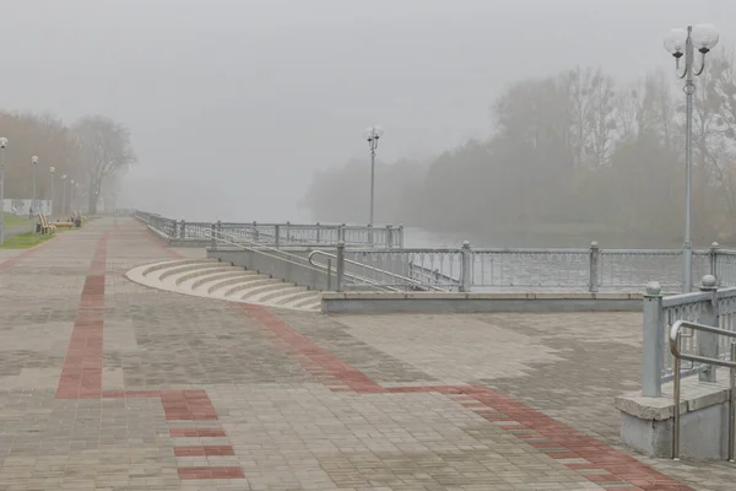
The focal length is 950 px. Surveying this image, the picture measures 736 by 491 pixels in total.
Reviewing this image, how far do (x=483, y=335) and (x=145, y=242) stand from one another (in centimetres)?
2912

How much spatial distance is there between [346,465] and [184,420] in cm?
191

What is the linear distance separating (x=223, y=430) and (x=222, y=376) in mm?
2525

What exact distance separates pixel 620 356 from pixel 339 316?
5444 mm

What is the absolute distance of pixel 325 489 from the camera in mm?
6246

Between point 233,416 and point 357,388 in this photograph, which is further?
point 357,388

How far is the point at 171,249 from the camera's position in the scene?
1344 inches

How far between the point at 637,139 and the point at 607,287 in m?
62.9

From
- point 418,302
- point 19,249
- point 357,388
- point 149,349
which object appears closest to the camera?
point 357,388

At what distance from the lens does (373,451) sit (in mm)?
7293

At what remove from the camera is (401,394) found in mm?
9555

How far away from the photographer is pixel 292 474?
6.58 meters

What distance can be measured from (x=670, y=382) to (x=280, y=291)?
17.3 metres

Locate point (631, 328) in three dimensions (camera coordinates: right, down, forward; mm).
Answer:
(4299, 1353, 15578)

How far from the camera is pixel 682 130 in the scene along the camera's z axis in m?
70.2

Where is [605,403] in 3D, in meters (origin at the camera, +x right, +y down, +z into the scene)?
(2.32, 1.54, 9.32)

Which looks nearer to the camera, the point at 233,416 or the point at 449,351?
the point at 233,416

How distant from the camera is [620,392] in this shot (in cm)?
992

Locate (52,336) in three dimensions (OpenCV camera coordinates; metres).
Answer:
(-4.30, 1.24, 12.98)

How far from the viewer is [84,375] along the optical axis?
10.2 m

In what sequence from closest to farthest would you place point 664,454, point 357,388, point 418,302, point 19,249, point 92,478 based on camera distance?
point 92,478
point 664,454
point 357,388
point 418,302
point 19,249

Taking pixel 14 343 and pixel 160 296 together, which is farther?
pixel 160 296

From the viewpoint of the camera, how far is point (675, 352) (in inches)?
299
